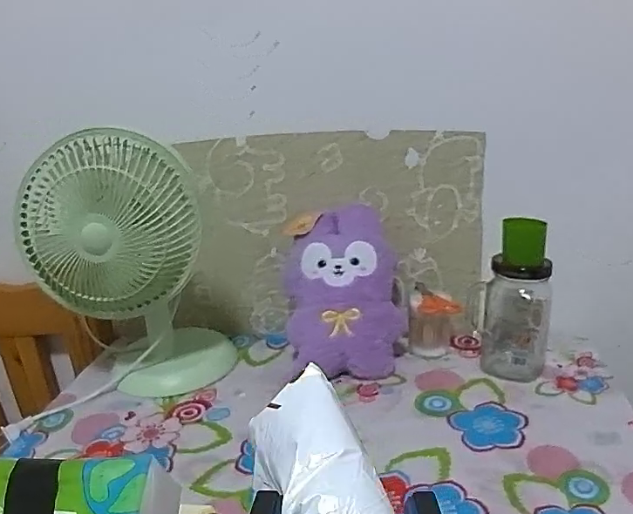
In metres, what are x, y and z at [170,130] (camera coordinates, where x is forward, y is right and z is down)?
(0.724, -0.203, -0.184)

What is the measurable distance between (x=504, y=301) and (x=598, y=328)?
237 mm

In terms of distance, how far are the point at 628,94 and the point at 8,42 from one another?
905mm

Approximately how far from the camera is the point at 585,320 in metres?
0.710

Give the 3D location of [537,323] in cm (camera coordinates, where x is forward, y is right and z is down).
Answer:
(57.9, 25.4, 7.0)

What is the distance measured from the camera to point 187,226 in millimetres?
550

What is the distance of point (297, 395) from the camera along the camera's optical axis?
128mm

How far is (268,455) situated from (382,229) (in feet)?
2.026

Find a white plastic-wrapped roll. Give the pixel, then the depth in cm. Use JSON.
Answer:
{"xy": [327, 483], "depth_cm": 10.6}

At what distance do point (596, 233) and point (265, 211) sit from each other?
460 mm

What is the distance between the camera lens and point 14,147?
75.0cm

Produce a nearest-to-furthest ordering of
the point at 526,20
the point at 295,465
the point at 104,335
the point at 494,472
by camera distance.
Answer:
the point at 295,465 → the point at 494,472 → the point at 526,20 → the point at 104,335

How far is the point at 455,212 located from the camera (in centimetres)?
70.5

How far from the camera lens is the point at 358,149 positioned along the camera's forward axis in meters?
0.702

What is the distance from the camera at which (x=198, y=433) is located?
0.535 metres

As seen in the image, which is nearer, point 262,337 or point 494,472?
point 494,472

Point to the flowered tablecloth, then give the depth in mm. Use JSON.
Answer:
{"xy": [567, 474], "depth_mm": 419}

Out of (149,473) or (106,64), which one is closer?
(149,473)

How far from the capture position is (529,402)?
546 mm
